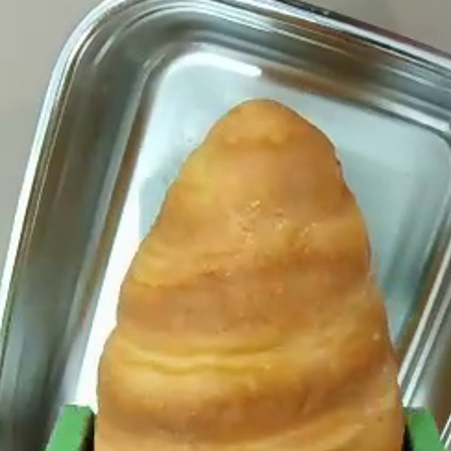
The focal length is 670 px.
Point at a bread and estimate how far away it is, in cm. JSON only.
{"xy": [250, 424], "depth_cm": 10.9}
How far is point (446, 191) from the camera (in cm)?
19.5
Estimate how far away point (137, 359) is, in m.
0.115
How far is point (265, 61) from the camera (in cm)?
18.6
